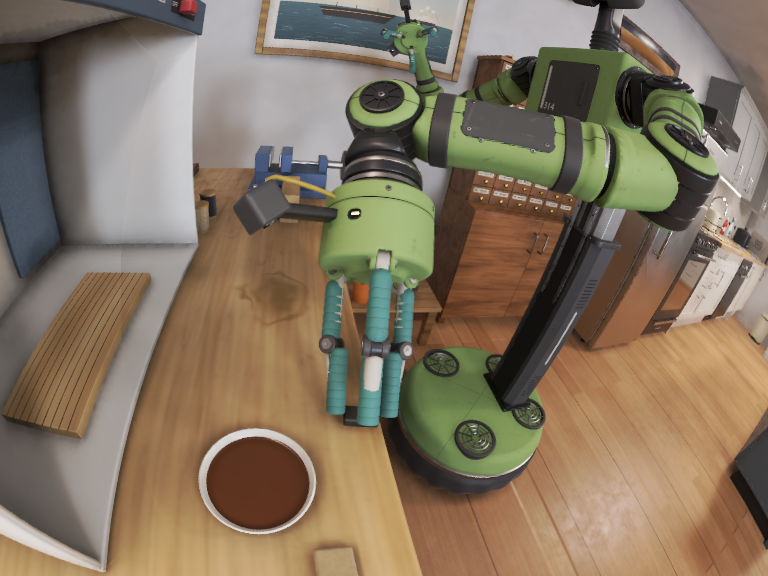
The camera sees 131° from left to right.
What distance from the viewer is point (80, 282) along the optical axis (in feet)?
0.858

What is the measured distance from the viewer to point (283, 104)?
1233 millimetres

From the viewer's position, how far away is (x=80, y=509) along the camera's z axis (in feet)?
0.369

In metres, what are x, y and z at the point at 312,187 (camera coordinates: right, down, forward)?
(-0.047, -0.066, 0.210)

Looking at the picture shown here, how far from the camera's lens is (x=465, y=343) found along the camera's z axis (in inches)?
65.25

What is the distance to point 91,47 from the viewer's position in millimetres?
202

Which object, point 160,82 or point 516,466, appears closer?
point 160,82

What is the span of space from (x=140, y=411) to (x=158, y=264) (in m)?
0.203

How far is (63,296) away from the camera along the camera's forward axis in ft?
0.821

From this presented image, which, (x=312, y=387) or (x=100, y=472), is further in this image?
(x=312, y=387)

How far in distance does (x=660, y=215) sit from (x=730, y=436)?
250.4cm

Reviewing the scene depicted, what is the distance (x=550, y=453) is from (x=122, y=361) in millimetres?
1441

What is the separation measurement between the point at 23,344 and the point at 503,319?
201.0 centimetres

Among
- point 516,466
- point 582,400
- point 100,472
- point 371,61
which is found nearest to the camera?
point 100,472

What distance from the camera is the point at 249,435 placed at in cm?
19.3

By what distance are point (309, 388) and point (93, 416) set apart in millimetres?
177

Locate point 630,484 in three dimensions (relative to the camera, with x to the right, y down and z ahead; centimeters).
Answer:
(107.9, 86.0, 100.7)

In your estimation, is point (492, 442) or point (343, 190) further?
point (492, 442)

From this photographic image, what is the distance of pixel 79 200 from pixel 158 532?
406mm

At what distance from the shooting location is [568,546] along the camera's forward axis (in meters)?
0.802

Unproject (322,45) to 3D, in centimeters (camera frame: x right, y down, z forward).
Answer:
(-25.2, -99.4, 110.9)

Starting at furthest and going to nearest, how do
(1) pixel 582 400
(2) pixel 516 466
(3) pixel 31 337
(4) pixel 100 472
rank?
(1) pixel 582 400 → (2) pixel 516 466 → (3) pixel 31 337 → (4) pixel 100 472

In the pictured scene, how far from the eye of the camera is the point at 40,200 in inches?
9.90
